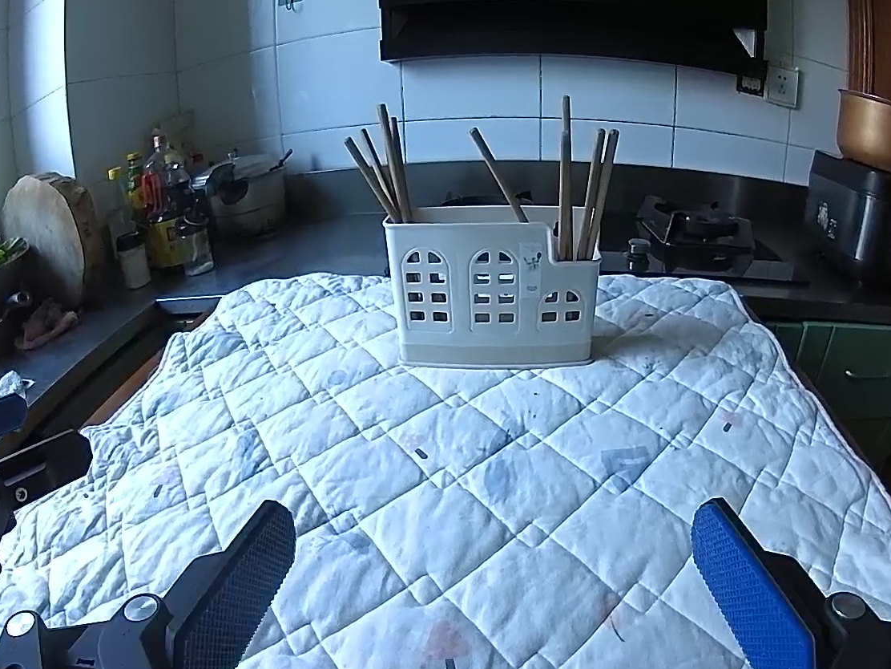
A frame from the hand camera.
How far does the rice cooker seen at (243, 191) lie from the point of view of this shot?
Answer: The camera is 94.2 cm from the rice cooker seen at (243, 191).
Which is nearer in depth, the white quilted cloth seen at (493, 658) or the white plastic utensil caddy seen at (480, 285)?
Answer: The white quilted cloth, I think.
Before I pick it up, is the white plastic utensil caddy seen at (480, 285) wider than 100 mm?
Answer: Yes.
